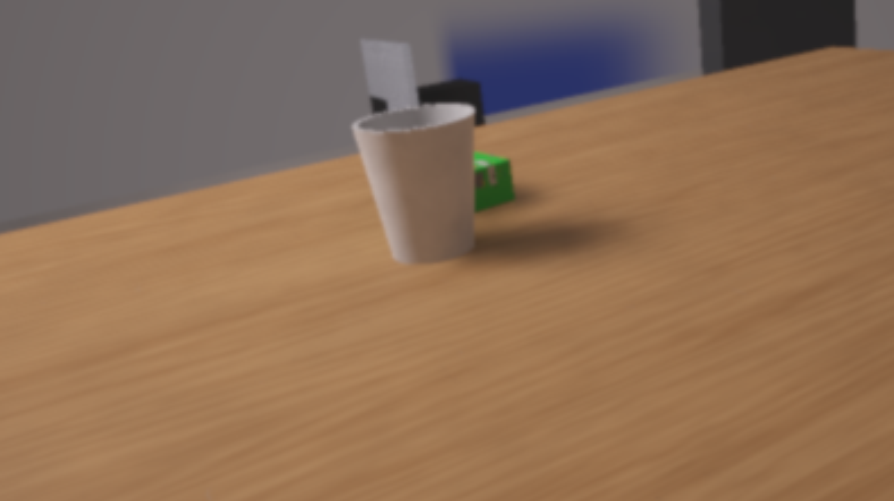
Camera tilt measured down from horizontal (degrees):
20°
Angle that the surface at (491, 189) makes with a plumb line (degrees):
0°
